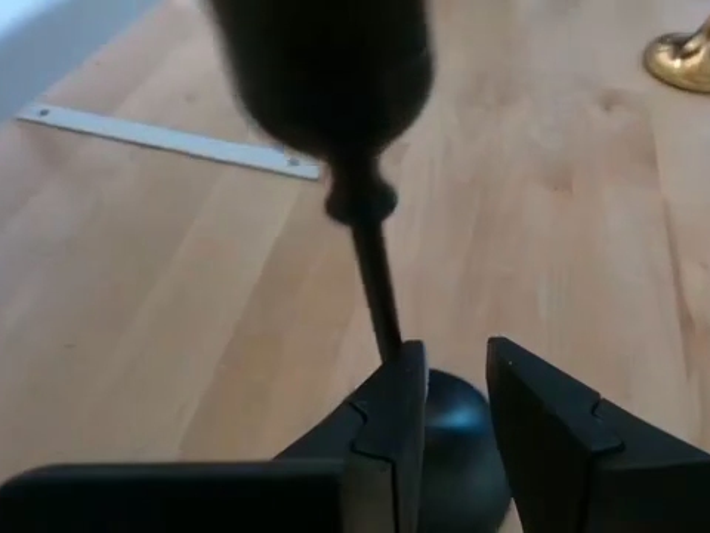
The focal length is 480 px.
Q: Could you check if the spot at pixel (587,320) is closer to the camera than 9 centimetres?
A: No
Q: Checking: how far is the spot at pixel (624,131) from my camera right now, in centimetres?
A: 27.0 centimetres
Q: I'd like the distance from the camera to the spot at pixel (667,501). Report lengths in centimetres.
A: 4.0 centimetres
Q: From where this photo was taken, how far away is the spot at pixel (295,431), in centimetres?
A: 18.4 centimetres
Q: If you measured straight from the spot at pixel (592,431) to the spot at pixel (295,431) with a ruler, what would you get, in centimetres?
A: 14.1 centimetres
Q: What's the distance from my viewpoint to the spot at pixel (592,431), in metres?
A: 0.061 metres
